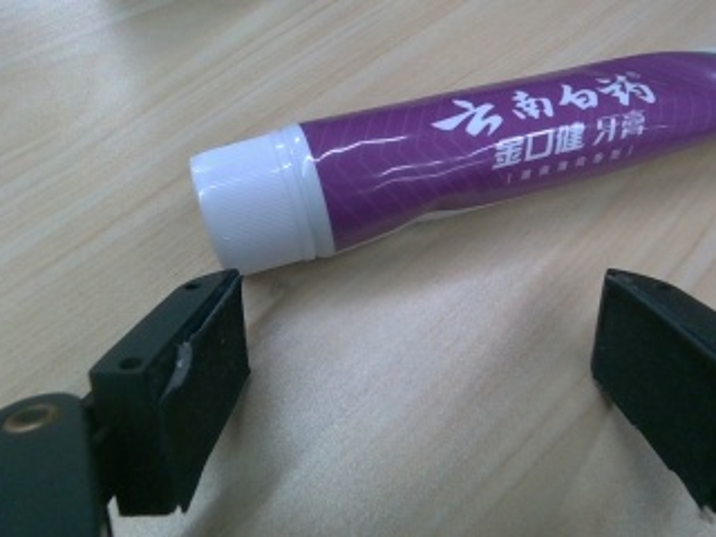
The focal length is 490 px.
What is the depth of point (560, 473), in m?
0.097
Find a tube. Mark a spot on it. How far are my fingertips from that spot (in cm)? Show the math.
Where the fingertips would meet: at (415, 301), depth ≈ 11.4 cm
Tube: at (318, 184), depth ≈ 9.9 cm
Ahead = object depth − fingertip depth = 9.9 − 11.4 = -1.5 cm
Right of the fingertips ≈ -2.1 cm
Down from the fingertips ≈ -2.5 cm
Straight-line distance = √(ahead² + right² + down²) = √((-1.5)² + (-2.1)² + (-2.5)²) = 3.6 cm
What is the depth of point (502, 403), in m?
0.103
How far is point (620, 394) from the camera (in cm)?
8.4
